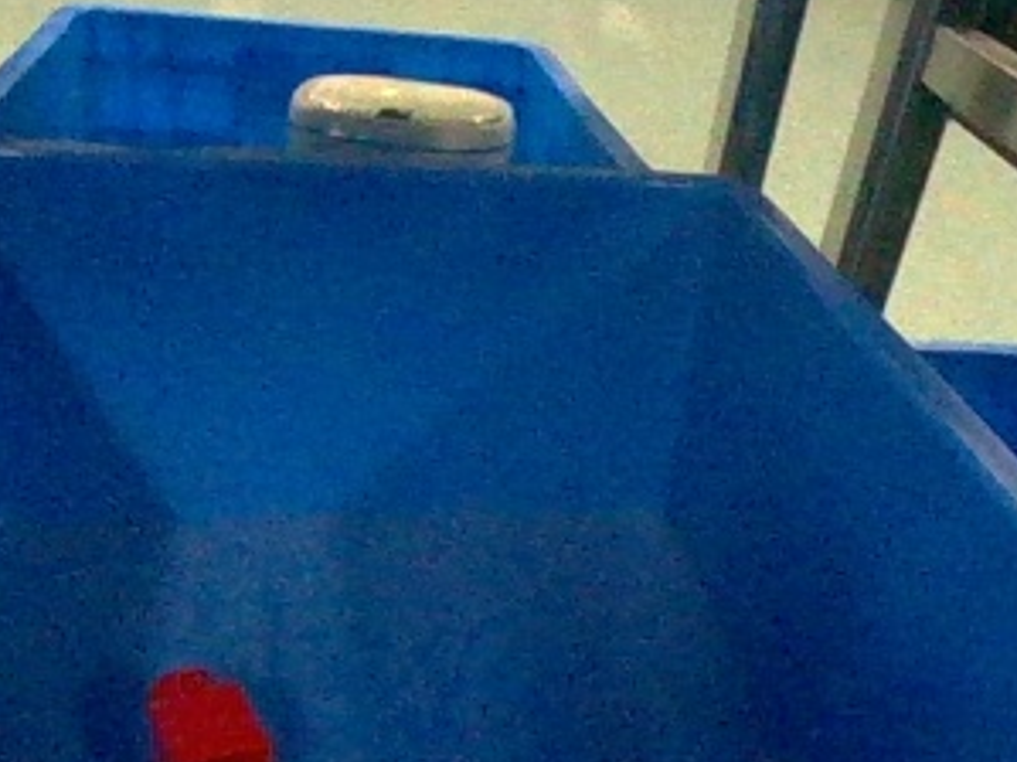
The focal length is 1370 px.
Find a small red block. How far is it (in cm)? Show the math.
Position in the image: (212, 739)
Opposite edges: (159, 757), (264, 731)
Span in the image = √((264 − 159)² + (757 − 731)²) = 108 px
Actual span ≈ 3.5 cm
Depth = focal length × actual span / span in the image = 1370 × 3.5 / 108 = 44.4 cm
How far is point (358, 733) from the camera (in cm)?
52.1
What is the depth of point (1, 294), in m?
0.553
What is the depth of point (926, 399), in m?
0.436
